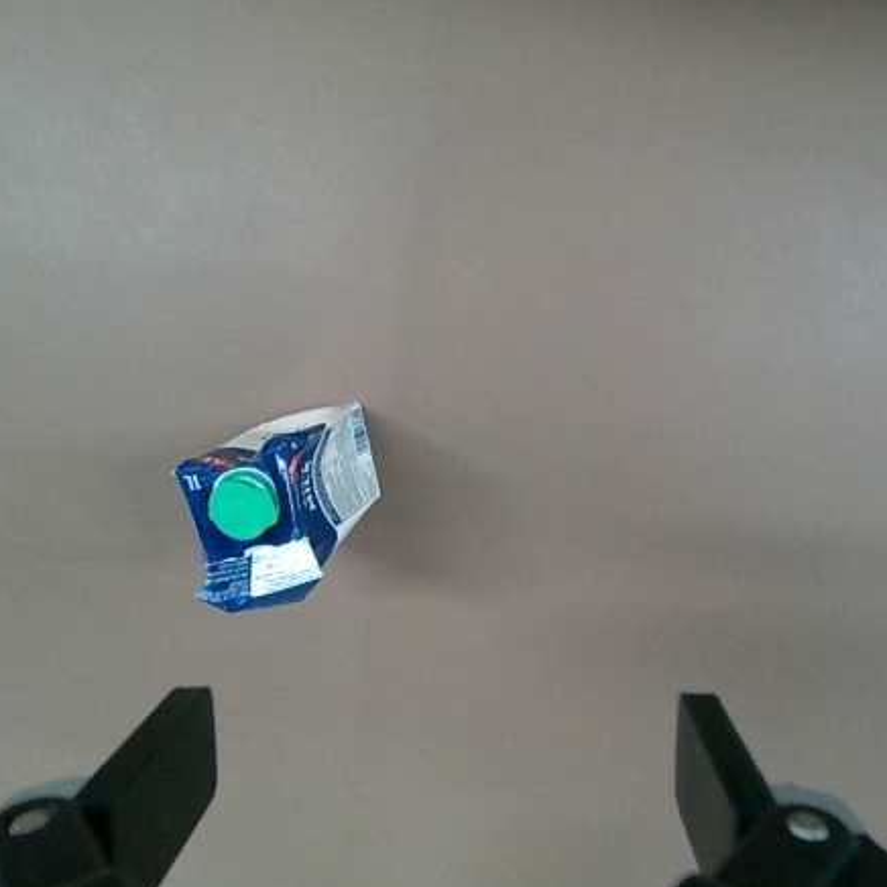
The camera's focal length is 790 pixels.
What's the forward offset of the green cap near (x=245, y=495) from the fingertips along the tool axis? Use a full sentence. The remaining forward travel before the fingers are even with the green cap near (x=245, y=495) is 21.6 cm.
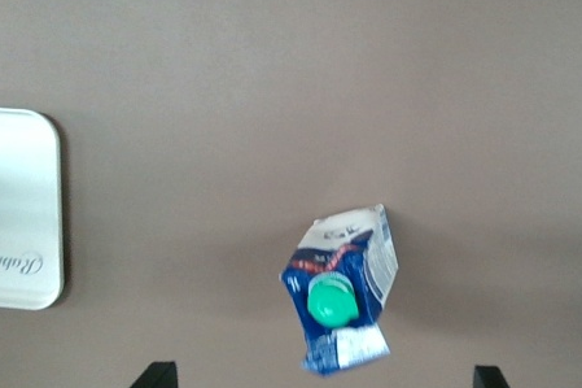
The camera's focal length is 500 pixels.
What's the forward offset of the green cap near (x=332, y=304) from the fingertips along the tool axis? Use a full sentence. The remaining forward travel before the fingers are even with the green cap near (x=332, y=304) is 16.6 cm.
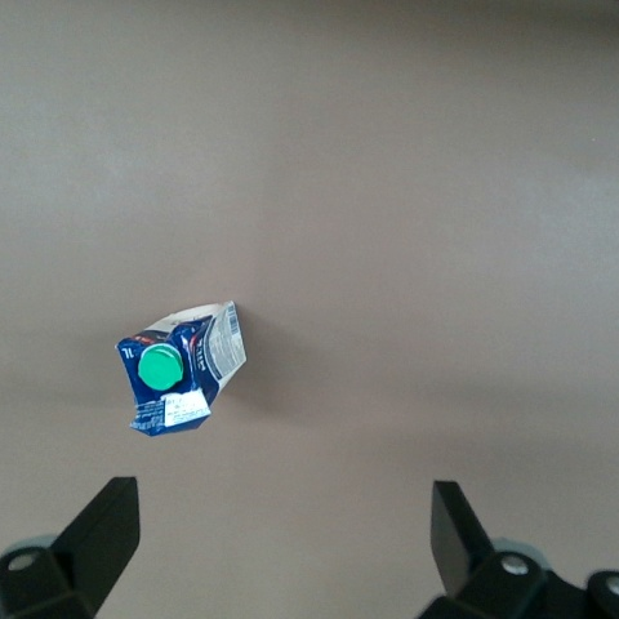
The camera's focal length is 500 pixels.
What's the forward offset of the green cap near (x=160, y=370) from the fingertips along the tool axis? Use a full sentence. The remaining forward travel before the fingers are even with the green cap near (x=160, y=370) is 21.2 cm.
